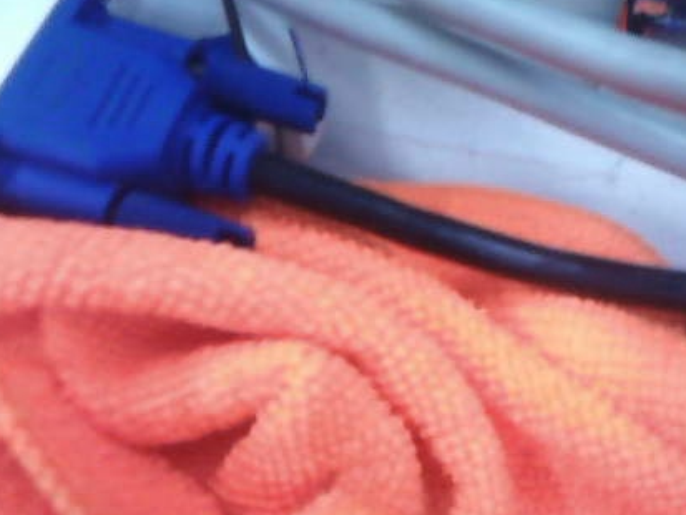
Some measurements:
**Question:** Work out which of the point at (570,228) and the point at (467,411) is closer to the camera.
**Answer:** The point at (467,411).

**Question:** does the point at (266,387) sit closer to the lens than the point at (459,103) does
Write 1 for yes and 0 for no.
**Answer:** 1

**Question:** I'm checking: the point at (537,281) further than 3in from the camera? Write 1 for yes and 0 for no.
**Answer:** 1

